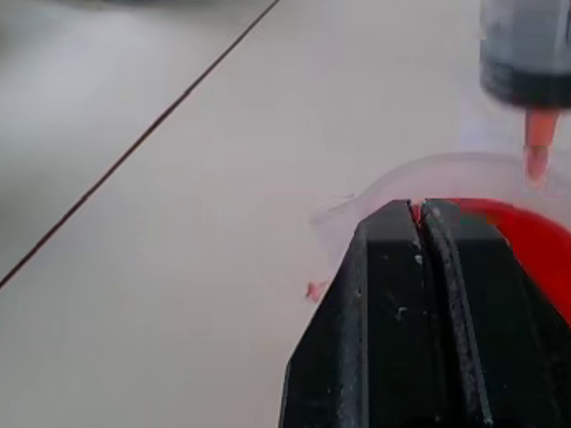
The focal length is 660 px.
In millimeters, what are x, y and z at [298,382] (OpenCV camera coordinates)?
(1, 16, 64)

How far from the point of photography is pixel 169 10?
1.555 ft

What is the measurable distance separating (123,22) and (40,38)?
0.055 m

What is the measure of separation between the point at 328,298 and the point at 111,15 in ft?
1.442

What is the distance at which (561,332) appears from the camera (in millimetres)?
64

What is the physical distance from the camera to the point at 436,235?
7.8cm

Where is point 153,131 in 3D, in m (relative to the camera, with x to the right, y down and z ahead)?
(-0.074, -0.047, 0.378)

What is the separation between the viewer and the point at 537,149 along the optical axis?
0.729ft

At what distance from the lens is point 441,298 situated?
0.070m

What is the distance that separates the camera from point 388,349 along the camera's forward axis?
0.063 m

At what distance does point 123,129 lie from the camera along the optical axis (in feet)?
1.243

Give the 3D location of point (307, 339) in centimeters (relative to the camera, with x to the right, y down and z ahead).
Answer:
(0.2, 1.3, 6.9)

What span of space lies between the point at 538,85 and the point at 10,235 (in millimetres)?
252

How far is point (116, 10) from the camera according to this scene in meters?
0.472

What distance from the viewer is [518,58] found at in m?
0.173
